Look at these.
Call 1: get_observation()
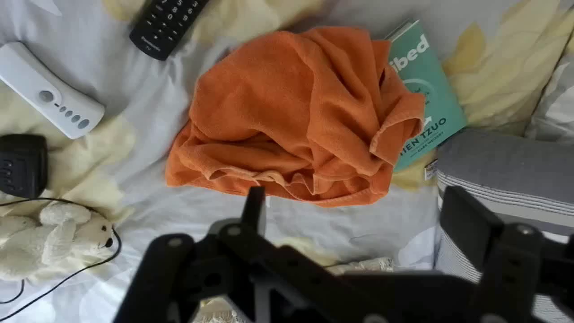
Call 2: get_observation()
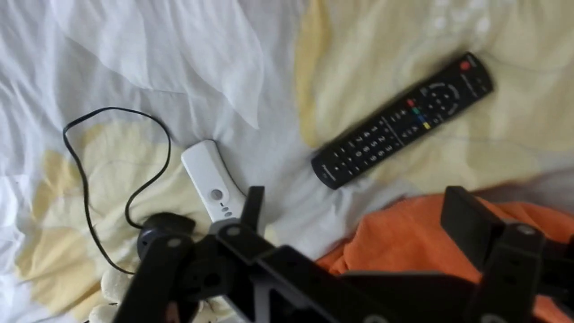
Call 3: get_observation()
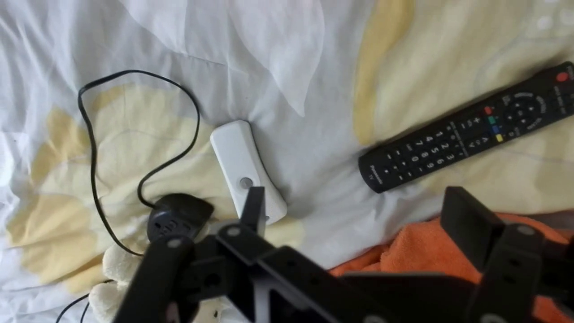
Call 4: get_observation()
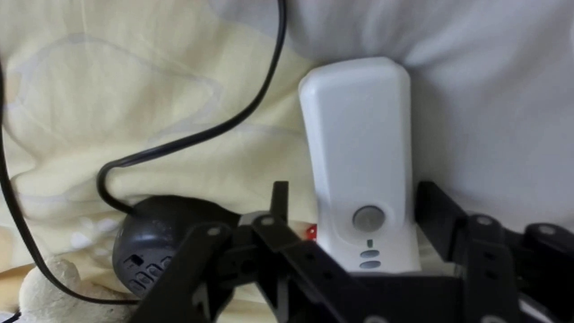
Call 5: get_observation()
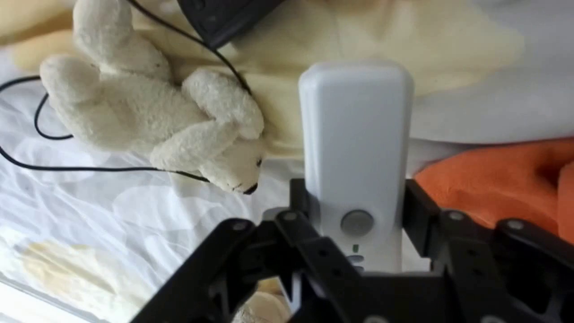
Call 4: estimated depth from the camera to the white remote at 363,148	0.144 m.
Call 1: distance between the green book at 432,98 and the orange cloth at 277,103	0.278 m.
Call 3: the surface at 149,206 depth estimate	0.444 m.
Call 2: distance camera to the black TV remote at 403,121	0.364 m.
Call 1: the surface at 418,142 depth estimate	0.595 m.
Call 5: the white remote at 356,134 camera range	0.128 m.
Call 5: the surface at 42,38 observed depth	0.299 m.
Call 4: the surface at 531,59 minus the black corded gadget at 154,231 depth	-0.062 m.
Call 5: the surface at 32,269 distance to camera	0.758 m.
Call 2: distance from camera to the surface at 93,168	0.469 m.
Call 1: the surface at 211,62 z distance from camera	0.451 m.
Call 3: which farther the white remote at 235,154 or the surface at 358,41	The white remote at 235,154.
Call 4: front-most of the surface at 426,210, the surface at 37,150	The surface at 426,210.
